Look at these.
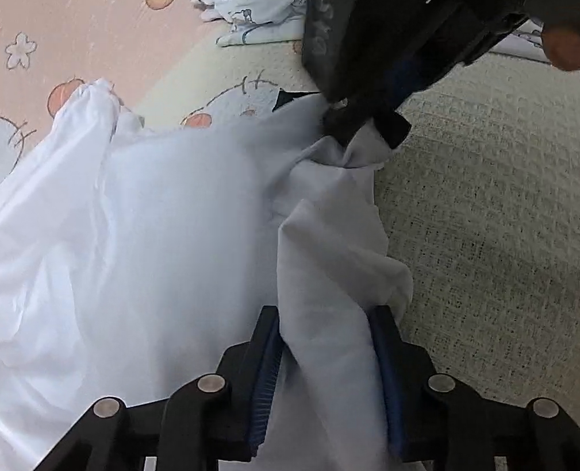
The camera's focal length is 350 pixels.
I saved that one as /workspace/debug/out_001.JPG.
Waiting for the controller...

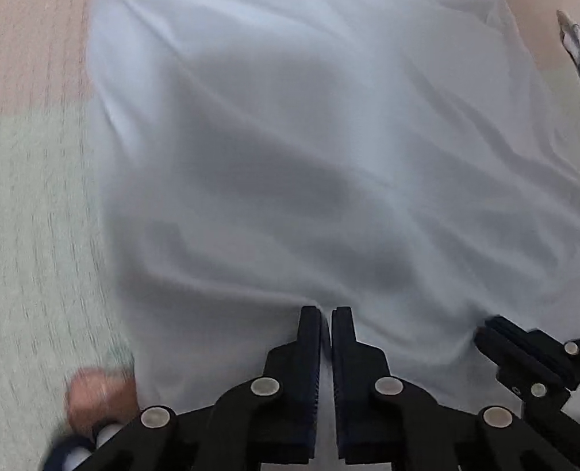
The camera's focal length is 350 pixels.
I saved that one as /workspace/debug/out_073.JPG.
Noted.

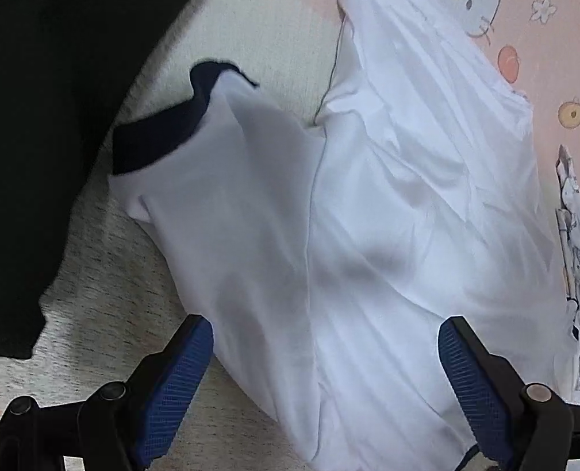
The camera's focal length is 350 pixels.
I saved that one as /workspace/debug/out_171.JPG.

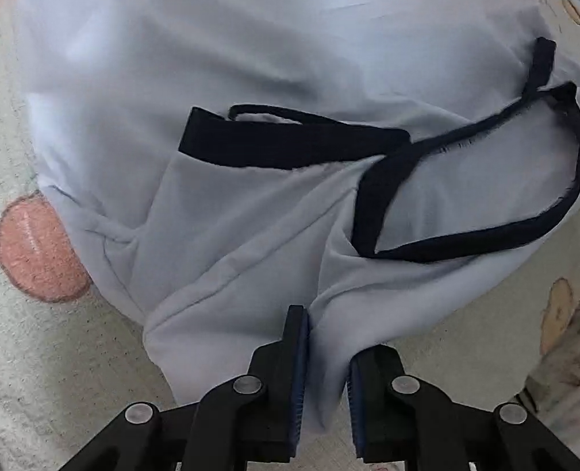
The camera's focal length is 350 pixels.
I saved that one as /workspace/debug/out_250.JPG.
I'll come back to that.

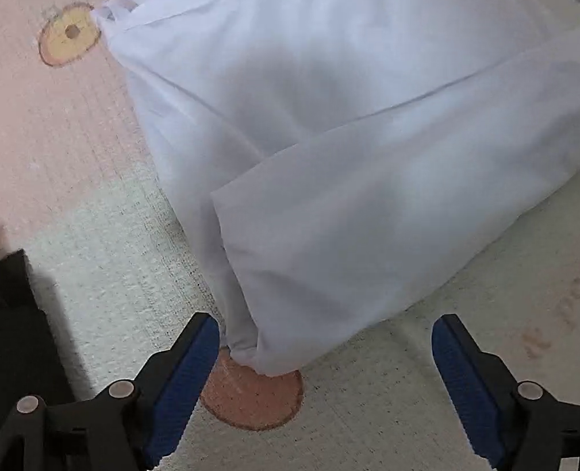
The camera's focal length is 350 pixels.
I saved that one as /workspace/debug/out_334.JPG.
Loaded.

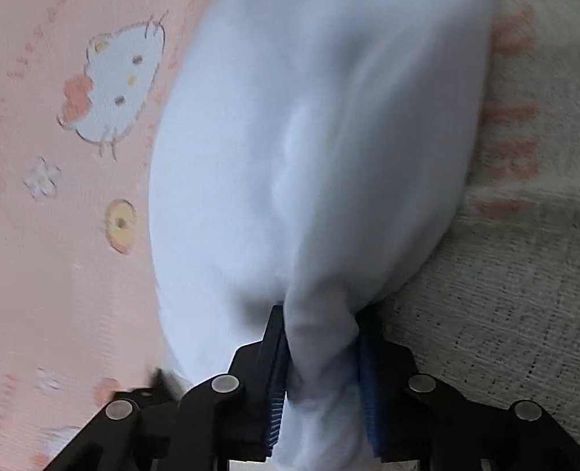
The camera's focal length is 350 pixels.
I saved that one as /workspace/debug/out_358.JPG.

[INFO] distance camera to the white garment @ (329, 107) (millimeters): 112
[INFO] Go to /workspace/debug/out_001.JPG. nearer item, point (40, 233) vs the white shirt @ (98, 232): white shirt @ (98, 232)
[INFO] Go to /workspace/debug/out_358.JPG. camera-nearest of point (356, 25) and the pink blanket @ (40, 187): point (356, 25)
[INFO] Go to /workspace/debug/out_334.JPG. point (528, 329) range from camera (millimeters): 163
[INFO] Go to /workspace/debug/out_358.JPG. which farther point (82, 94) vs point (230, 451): point (82, 94)
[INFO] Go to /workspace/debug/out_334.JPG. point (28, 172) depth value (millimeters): 217
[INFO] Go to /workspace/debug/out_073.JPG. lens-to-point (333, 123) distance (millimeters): 190
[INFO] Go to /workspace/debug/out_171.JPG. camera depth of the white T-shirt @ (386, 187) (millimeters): 226
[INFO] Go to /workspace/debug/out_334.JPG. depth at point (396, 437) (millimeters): 159
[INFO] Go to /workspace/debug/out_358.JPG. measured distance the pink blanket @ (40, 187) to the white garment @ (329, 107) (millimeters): 484
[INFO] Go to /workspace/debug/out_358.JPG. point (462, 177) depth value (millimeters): 92
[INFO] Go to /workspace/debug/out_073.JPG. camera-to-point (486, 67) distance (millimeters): 249
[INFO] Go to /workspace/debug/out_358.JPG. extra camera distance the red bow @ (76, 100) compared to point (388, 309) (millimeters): 302
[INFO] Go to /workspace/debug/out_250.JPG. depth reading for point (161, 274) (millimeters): 151
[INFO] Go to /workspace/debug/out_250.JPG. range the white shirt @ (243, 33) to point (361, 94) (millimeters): 71
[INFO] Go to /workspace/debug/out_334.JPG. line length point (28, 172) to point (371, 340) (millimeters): 265
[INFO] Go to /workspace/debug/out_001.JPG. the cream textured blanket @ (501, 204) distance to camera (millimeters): 139
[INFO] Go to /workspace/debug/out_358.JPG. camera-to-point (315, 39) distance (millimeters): 118
